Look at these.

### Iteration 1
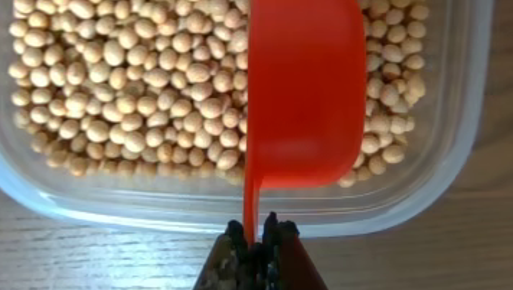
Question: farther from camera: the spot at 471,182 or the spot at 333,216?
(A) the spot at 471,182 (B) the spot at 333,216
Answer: A

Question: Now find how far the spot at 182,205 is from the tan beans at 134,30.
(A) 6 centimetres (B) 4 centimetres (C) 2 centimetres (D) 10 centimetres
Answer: A

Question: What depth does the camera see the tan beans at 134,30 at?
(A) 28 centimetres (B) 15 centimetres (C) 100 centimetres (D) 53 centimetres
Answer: B

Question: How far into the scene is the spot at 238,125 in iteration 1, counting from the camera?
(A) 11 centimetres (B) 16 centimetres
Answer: B

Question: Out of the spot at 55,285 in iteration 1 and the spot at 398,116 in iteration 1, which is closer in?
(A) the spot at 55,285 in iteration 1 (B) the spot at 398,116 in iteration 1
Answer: B


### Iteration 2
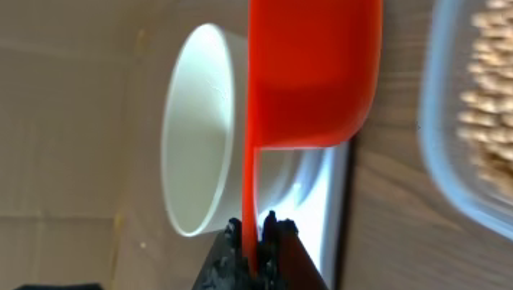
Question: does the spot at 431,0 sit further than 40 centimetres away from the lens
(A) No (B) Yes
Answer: A

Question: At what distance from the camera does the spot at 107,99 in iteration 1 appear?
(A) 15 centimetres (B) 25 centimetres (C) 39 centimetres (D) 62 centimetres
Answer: A


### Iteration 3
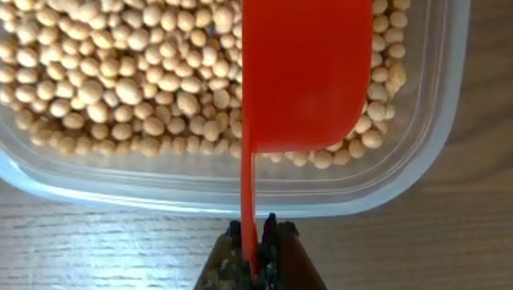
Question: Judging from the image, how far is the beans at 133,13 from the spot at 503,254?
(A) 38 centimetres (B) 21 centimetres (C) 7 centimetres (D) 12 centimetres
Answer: B

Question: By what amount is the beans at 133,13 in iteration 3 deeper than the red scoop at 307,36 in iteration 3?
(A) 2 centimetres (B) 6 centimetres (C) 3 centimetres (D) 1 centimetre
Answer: B

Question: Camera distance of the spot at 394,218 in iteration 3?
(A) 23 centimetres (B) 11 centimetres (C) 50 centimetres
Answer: A

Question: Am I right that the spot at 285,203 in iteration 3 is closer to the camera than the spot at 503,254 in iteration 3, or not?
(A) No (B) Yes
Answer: B

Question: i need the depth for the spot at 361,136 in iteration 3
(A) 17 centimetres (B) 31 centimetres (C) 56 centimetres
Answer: A

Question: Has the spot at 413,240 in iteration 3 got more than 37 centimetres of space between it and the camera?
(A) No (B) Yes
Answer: A

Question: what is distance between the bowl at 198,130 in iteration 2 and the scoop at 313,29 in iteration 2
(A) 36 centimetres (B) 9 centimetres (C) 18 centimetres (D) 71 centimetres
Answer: A

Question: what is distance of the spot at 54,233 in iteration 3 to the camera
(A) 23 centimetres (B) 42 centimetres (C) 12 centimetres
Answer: A

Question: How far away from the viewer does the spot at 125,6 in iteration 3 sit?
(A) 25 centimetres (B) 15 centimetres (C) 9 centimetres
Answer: B

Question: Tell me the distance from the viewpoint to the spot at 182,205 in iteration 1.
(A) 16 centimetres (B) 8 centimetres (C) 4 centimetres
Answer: A

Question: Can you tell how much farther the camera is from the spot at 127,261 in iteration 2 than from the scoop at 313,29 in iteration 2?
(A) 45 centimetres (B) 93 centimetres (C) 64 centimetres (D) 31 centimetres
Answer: B

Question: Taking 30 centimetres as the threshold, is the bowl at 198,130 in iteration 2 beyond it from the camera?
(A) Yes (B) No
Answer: A

